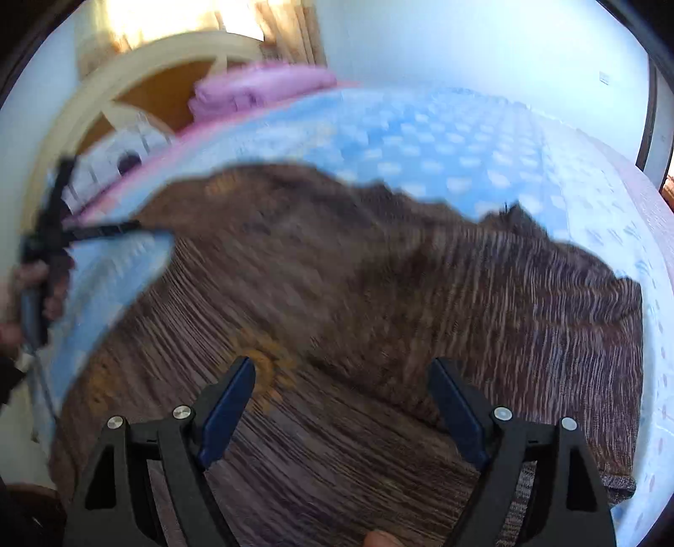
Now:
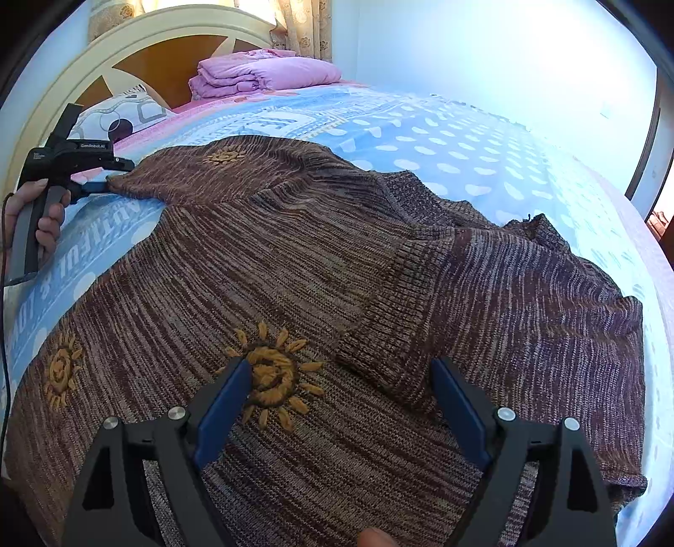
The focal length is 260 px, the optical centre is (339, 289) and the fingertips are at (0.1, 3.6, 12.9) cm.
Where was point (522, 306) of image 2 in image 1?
[488, 299]
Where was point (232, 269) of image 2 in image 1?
[229, 290]
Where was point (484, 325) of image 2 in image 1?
[443, 321]
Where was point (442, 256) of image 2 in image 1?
[403, 260]
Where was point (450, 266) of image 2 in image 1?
[410, 268]
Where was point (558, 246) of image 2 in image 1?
[533, 233]
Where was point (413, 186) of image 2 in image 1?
[383, 195]
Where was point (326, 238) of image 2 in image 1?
[306, 253]
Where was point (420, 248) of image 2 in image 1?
[382, 255]
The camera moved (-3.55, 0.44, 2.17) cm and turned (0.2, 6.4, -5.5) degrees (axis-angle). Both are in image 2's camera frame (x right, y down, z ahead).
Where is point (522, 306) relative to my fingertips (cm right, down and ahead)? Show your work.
In image 1: (488, 299)
Lens distortion: too large to triangulate
Depth ≈ 12.3 cm
Right of the camera ≈ 10.6 cm
Down from the camera ≈ 1.0 cm
Offset = (right, down, depth) - fingertips = (10.6, 1.0, 12.3) - (0.1, 3.6, 12.9) = (10.5, -2.6, -0.6) cm
Between the fingers? no
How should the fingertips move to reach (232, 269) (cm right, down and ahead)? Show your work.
In image 1: (229, 290)
Lens distortion: small
Without the rotation = (229, 290) rotated by (-0.2, -6.4, 5.5) degrees = (193, 278)
Parallax in x = 193 - 232 = -39 px
Pixels from centre = 193 - 339 = -146 px
Depth = (focal length * move right - pixels from centre * move ahead) / parallax = (260 * (-3.55) - (-146) * 2.17) / (-39) = (-923 - (-316.82)) / (-39) = -606.18 / (-39) = 15.5 cm
Right of the camera ≈ -6.9 cm
Down from the camera ≈ -1.3 cm
Offset = (right, down, depth) - fingertips = (-6.9, -1.3, 15.5) - (0.1, 3.6, 12.9) = (-7.0, -4.9, 2.6) cm
Between the fingers? no
